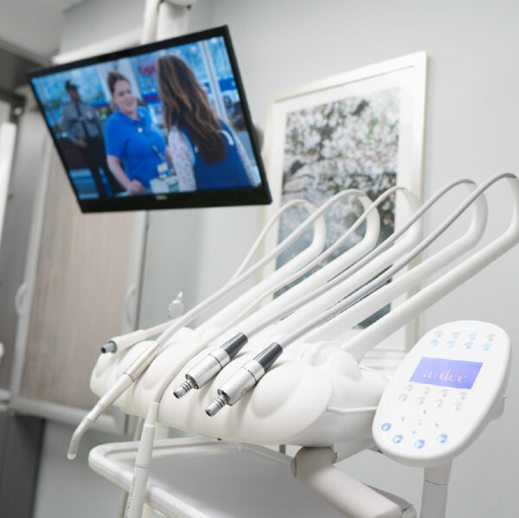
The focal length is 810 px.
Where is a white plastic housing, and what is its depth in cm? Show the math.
Location: (265, 408)
Endpoints: (91, 380), (376, 403)
Apparent size = √((376 - 91)² + (403 - 380)²) = 286 px
Actual size ≈ 34.3 cm
Depth = focal length · actual size / apparent size = 810 · 34.3 / 286 = 97.1 cm
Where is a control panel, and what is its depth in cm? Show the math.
Location: (444, 393)
Endpoints: (392, 457), (497, 328)
Apparent size = √((497 - 392)² + (457 - 328)²) = 166 px
Actual size ≈ 19.5 cm
Depth = focal length · actual size / apparent size = 810 · 19.5 / 166 = 95.2 cm
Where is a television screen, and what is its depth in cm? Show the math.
Location: (155, 125)
Endpoints: (39, 105), (257, 144)
Apparent size = √((257 - 39)² + (144 - 105)²) = 221 px
Actual size ≈ 45.3 cm
Depth = focal length · actual size / apparent size = 810 · 45.3 / 221 = 166.0 cm
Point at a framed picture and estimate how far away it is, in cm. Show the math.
Location: (349, 150)
Endpoints: (360, 327), (368, 67)
Apparent size = √((368 - 360)² + (327 - 67)²) = 260 px
Actual size ≈ 67.1 cm
Depth = focal length · actual size / apparent size = 810 · 67.1 / 260 = 209.0 cm
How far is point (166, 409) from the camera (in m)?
1.061
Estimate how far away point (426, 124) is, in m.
1.992
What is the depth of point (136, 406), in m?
1.107
